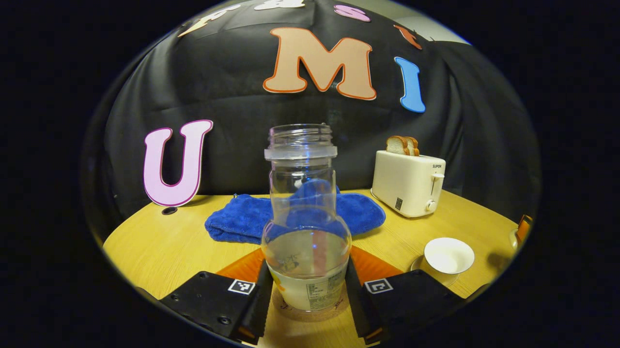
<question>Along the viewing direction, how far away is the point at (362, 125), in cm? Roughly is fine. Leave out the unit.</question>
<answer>46</answer>
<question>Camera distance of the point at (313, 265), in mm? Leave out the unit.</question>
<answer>76</answer>
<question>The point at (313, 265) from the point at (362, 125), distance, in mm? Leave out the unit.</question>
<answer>487</answer>
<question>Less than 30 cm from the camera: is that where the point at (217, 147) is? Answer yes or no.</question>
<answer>no</answer>
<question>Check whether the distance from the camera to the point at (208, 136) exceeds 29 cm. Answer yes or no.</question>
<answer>yes</answer>
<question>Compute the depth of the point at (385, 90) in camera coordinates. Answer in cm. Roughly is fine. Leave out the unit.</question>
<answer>42</answer>
